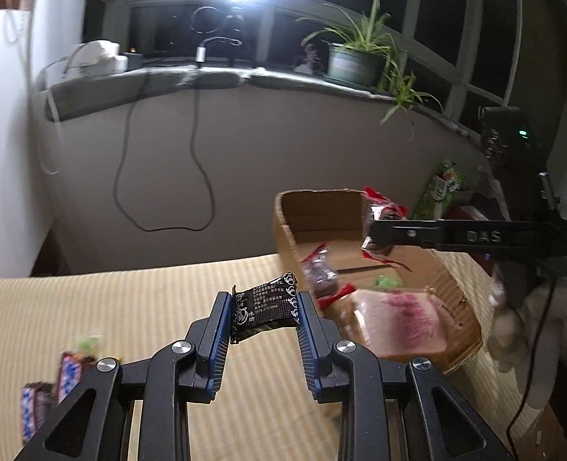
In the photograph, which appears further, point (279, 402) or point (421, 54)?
point (421, 54)

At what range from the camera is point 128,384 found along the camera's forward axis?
0.187ft

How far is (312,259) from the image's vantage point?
0.872 feet

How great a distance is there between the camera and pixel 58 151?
35.5 centimetres

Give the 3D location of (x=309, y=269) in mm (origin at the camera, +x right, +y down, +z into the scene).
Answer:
(26, 40, 256)

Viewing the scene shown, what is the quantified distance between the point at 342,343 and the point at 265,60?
1.305 metres

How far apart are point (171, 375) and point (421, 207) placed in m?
1.006

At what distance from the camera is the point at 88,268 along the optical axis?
0.553 metres

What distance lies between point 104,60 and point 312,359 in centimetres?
55.8

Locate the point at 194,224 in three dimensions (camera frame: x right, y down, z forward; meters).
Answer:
(-0.217, -0.015, 0.598)

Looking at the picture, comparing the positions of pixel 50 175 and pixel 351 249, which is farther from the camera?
pixel 50 175

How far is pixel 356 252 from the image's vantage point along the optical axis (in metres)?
0.338

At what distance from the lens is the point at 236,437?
147 millimetres

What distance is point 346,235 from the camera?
0.365 meters

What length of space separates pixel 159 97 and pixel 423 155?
2.564 feet

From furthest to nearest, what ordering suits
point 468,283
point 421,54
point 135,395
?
point 421,54, point 468,283, point 135,395

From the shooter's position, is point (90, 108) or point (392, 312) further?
point (90, 108)

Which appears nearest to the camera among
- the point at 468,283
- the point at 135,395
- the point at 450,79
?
the point at 135,395

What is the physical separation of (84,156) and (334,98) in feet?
1.863

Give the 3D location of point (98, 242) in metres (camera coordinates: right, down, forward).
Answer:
(-0.464, 0.029, 0.517)

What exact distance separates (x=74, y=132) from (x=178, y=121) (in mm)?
230

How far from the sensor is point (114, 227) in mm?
513

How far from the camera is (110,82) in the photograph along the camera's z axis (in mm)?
337
